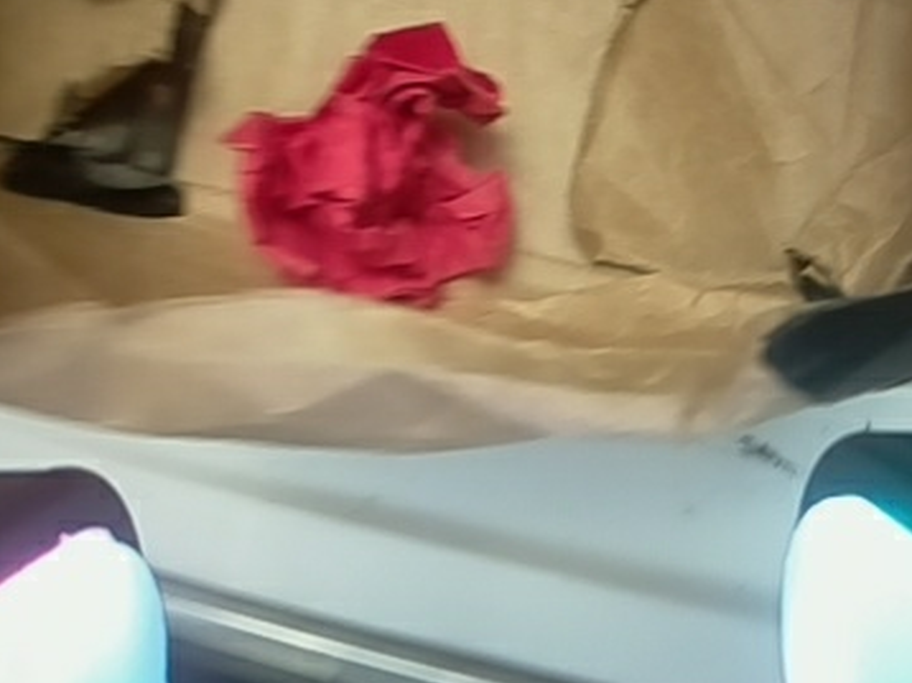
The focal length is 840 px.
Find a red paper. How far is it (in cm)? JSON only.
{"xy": [368, 202], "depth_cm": 16.5}
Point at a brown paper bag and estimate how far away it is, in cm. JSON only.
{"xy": [798, 21], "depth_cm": 19.4}
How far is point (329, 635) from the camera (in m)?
0.205
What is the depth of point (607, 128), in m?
0.192
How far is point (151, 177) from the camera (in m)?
0.209
